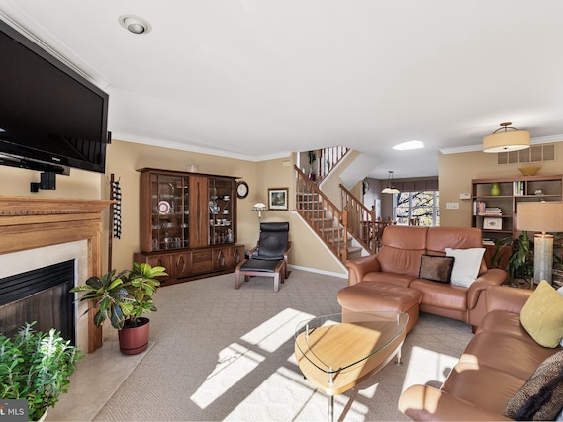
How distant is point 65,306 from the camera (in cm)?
222

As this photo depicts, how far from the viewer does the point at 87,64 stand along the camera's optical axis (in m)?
2.22

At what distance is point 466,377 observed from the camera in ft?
4.82

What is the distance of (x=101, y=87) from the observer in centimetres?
259

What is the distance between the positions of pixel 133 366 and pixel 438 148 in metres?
5.86

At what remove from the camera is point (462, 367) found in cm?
157

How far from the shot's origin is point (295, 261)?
5.90 metres

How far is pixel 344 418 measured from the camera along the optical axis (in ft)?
5.54

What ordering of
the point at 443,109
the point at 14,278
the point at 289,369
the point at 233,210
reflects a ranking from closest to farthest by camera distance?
the point at 14,278 → the point at 289,369 → the point at 443,109 → the point at 233,210

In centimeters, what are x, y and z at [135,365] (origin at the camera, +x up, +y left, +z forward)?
(-124, 118, 224)

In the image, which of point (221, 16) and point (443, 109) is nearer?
point (221, 16)

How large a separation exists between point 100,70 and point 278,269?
3260 mm

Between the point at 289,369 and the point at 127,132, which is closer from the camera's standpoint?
the point at 289,369

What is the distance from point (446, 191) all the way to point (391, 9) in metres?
4.73

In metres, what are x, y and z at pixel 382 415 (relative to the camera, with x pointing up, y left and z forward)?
(-1.25, -0.61, 1.72)

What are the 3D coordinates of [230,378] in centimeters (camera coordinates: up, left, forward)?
(-126, 39, 210)

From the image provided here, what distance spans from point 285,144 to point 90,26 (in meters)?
3.71

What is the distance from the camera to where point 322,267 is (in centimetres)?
549

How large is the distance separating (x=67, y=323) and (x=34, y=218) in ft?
3.14

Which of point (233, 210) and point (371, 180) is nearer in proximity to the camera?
point (233, 210)

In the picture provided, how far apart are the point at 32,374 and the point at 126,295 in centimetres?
82

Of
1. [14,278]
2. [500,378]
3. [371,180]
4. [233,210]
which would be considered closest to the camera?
[500,378]

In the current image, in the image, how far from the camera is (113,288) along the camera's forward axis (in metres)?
2.15
